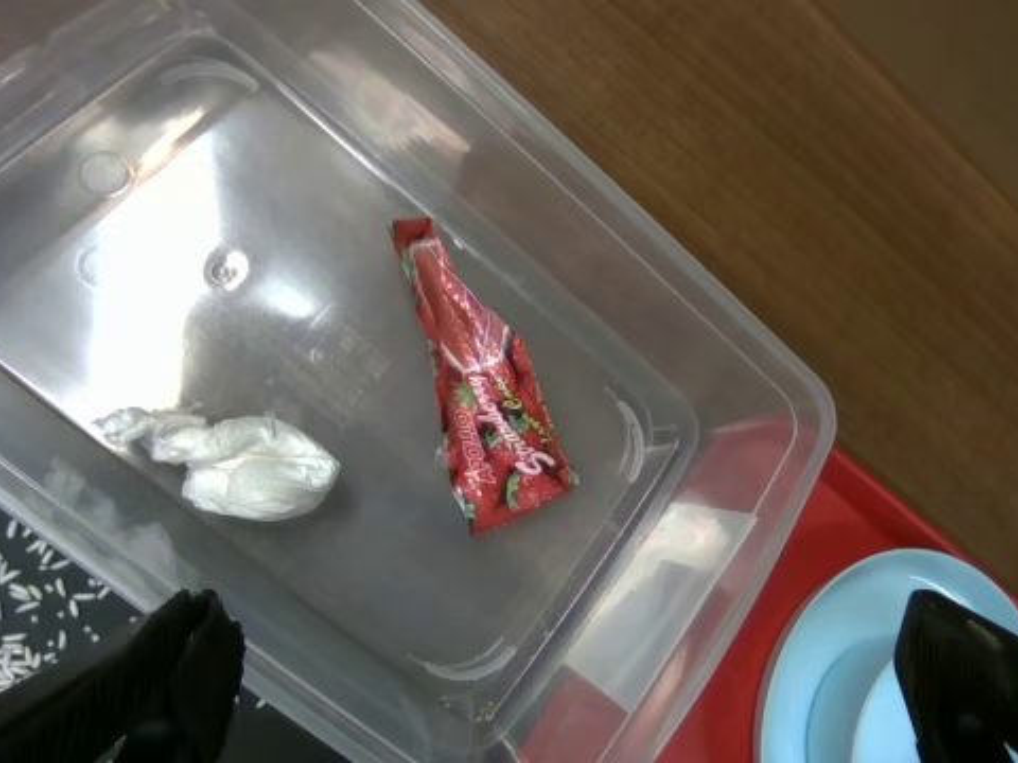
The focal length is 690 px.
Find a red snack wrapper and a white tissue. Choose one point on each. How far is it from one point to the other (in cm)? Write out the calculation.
Red snack wrapper: at (510, 467), depth ≈ 29.6 cm
White tissue: at (259, 469), depth ≈ 24.7 cm
Offset across the image ≈ 8.6 cm
Depth offset = 29.6 − 24.7 = 4.9 cm
Distance = √(offset across the image² + depth offset²) = √(8.6² + 4.9²) = 9.9 cm
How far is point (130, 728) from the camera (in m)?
0.07
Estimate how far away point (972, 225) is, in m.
0.43
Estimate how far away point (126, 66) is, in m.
0.28
